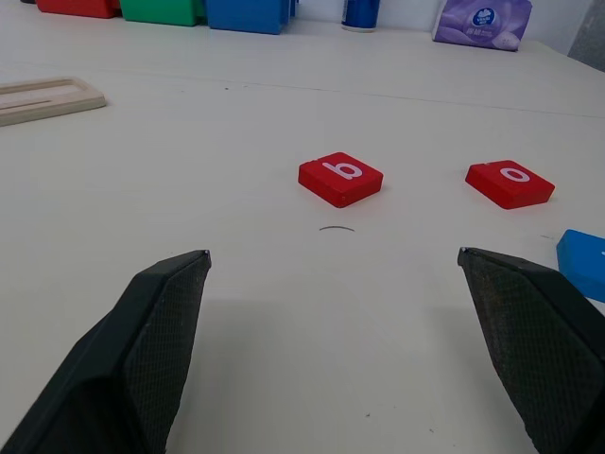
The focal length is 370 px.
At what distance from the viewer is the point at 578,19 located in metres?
0.620

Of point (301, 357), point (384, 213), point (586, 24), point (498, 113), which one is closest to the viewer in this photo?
point (301, 357)

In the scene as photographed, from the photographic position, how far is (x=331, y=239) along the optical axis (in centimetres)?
15.2

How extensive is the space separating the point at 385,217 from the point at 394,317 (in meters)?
0.062

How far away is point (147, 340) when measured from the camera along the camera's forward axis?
6.4cm

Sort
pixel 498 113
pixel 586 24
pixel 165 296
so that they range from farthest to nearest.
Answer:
pixel 586 24 > pixel 498 113 > pixel 165 296

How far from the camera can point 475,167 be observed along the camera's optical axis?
0.197 meters

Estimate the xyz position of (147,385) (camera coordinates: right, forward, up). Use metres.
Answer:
(-0.026, 0.064, -0.027)

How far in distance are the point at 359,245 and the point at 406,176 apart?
0.232 feet

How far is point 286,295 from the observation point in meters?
0.123

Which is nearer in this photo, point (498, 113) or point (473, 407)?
point (473, 407)

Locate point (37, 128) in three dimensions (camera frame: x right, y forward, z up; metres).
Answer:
(-0.151, 0.214, 0.057)

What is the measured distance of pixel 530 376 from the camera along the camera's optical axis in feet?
0.236

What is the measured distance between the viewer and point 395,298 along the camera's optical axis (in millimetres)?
125

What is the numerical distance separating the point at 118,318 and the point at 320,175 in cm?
12.6

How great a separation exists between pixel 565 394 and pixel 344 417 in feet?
0.160

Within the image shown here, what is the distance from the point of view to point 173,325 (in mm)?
75

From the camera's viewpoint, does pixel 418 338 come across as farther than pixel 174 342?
Yes

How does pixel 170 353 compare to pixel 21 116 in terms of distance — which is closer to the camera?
pixel 170 353

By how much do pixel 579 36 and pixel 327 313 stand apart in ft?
2.562

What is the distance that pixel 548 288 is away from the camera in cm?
7.1

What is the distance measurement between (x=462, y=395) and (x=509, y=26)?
0.589 m

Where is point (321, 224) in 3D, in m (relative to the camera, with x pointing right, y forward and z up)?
(0.010, 0.161, 0.001)
